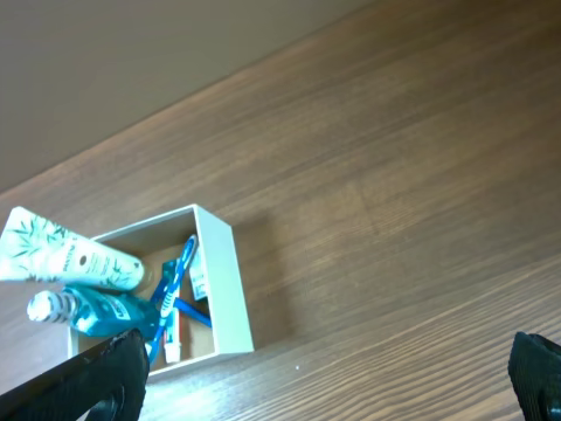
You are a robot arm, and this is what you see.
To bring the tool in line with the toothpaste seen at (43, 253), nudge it left.
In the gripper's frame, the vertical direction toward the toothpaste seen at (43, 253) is down.
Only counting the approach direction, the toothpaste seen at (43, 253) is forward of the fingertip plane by 28 cm.
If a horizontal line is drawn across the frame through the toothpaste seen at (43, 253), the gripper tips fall below it.
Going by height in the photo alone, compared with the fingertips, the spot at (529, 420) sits lower.
